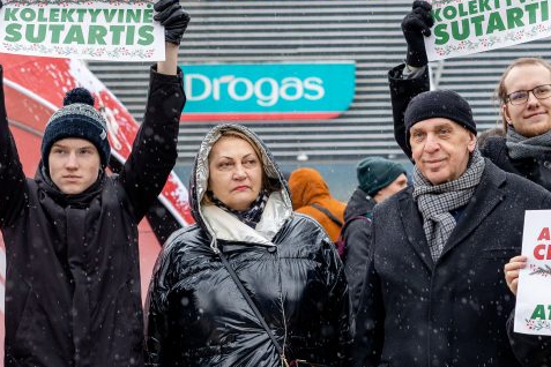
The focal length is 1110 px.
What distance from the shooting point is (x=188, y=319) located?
12.9ft

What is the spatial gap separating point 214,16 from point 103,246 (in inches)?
649

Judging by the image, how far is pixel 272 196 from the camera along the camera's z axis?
13.6 feet

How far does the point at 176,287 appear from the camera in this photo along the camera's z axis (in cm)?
397

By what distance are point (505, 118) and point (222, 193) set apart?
131 cm

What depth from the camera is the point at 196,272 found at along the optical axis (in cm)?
396

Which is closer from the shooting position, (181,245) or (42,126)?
(181,245)

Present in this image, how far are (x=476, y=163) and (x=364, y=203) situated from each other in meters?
2.46

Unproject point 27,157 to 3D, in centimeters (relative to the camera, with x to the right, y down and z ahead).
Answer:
(-172, -18, 785)

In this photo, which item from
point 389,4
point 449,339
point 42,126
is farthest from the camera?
point 389,4

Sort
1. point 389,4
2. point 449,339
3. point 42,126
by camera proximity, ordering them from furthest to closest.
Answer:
point 389,4 → point 42,126 → point 449,339

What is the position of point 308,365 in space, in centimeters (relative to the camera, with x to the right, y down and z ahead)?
(12, 64, 389)

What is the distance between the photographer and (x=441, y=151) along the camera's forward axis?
12.5ft

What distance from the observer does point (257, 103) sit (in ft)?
65.1

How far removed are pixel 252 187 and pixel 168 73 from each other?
0.57 meters

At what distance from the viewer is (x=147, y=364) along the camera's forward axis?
160 inches

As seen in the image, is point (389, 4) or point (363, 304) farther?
point (389, 4)

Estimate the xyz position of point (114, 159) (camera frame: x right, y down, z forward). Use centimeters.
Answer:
(-96, -14, 673)

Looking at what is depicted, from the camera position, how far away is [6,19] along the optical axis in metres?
4.29

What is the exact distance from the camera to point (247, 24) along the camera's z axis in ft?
66.3

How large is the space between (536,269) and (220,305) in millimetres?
1123

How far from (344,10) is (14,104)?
43.5 ft

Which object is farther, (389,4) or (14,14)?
(389,4)
